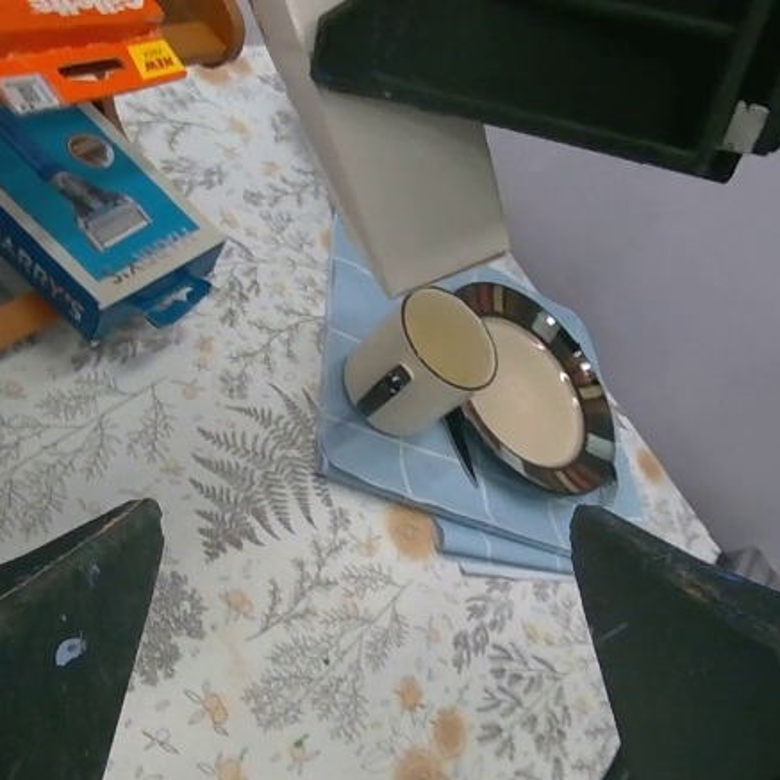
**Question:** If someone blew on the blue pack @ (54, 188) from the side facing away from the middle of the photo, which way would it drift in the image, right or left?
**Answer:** right

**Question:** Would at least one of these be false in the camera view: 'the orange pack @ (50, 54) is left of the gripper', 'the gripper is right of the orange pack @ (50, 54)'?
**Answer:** no

